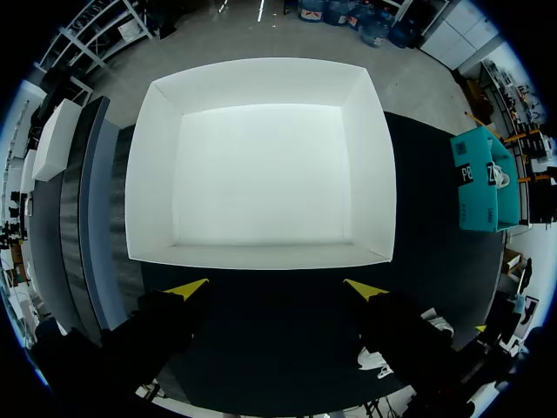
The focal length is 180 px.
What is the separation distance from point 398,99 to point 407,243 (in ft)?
1.268

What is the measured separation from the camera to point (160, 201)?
0.982ft

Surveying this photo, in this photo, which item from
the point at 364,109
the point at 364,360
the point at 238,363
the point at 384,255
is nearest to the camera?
the point at 384,255

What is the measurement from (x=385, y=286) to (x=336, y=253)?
0.213m

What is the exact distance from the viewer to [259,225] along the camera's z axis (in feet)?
1.141

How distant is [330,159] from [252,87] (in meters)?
0.210

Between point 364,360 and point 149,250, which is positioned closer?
point 149,250

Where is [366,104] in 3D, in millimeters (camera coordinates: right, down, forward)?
(148, -180, 237)

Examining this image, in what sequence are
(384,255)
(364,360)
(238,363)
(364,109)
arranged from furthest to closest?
(238,363)
(364,360)
(364,109)
(384,255)

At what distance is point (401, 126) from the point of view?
1.157 feet

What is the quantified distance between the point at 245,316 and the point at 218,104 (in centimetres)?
45.9

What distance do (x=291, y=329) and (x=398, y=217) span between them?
346mm

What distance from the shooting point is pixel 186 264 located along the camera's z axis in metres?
0.208

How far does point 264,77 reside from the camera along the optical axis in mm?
259

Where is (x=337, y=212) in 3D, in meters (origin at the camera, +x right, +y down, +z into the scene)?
(0.118, -0.001, 0.349)

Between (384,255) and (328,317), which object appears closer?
(384,255)

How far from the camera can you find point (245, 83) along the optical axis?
0.273 m

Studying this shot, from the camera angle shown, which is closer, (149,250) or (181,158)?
(149,250)

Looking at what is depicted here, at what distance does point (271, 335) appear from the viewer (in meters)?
0.347

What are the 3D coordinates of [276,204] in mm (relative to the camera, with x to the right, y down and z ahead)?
(-1, -18, 348)

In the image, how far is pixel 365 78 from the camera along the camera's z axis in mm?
217

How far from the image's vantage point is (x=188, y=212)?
0.346m

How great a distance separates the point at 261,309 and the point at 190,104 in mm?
462
